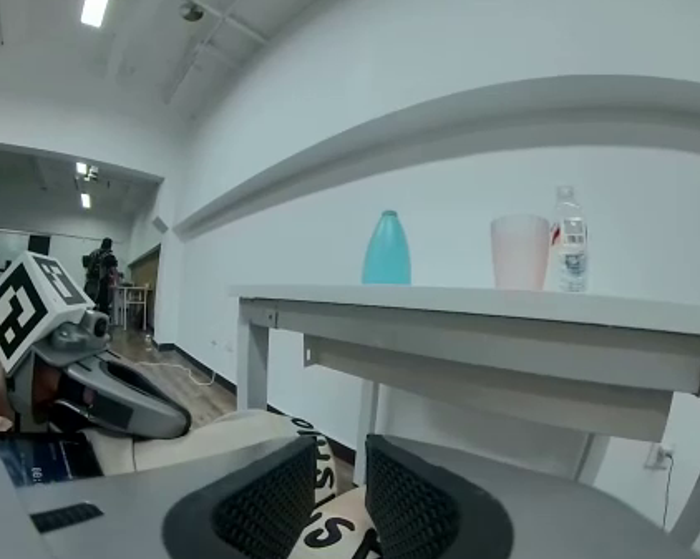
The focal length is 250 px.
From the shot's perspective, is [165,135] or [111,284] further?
[111,284]

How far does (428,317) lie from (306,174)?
137.5 cm

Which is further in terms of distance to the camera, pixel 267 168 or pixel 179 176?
pixel 179 176

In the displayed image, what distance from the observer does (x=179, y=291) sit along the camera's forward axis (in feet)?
8.683

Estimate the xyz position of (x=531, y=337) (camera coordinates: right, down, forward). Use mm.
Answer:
(167, 48, 198)

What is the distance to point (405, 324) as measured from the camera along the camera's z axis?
10.88 inches

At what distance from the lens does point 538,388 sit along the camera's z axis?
8.69 inches

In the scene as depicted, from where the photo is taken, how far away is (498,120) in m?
0.808

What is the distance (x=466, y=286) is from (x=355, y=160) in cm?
80.9

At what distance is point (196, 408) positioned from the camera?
127.6 cm

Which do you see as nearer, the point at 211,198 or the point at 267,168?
the point at 267,168

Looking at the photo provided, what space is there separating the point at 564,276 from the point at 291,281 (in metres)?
1.229

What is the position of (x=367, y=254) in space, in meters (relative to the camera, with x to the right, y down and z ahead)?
(0.028, -0.041, 0.414)

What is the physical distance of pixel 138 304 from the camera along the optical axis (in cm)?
358.8

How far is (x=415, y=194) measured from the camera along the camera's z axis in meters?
0.989

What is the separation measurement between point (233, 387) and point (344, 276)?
4.038 feet

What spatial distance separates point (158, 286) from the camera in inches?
106.22

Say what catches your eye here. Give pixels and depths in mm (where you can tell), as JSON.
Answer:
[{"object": "cup", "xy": [520, 251], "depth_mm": 271}, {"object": "teal container", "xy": [385, 251], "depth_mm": 398}, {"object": "clear bottle", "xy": [569, 244]}]
